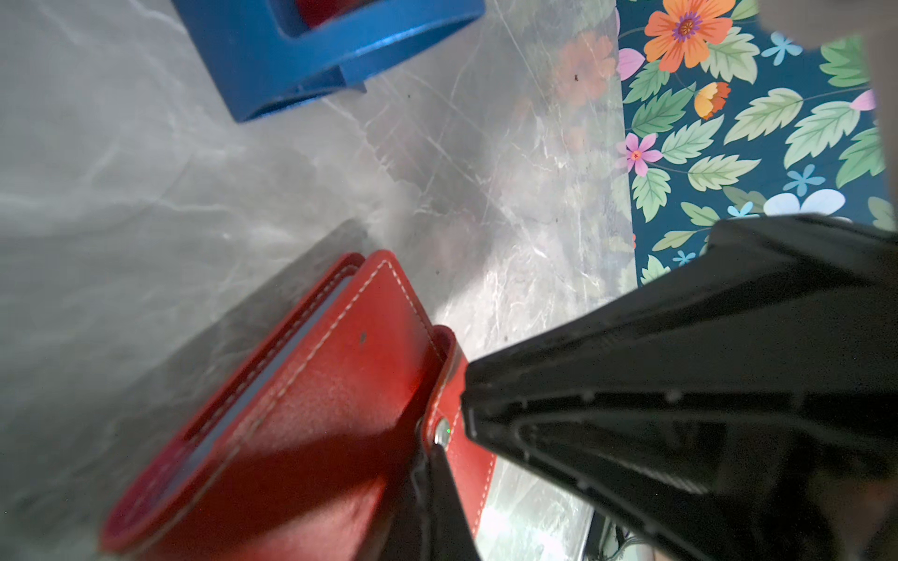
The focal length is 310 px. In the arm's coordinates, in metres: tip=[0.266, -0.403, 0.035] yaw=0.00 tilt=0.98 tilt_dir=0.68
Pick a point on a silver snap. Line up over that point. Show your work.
Silver snap: pixel (441, 432)
Spot straight below the gripper: (391, 440)
Offset right in the picture ≈ 0.001 m
Offset up in the picture ≈ 0.008 m
Picture right, in the arm's axes = (cos(yaw), sin(yaw)) = (cos(0.00), sin(0.00)) = (1.000, 0.000)
Picture up, in the arm's axes = (-sin(yaw), cos(yaw)) = (0.000, 1.000)
Move = offset right · picture right + offset up · picture up = 0.001 · (1.000, 0.000) + 0.008 · (0.000, 1.000) = (0.001, 0.008) m
Target = tip + move = (0.266, -0.403) + (0.001, 0.008) = (0.267, -0.395) m
Length of the move = √(0.001² + 0.008²) = 0.008 m
Lined up to begin with (within 0.02 m)? 0.008 < 0.02, so yes
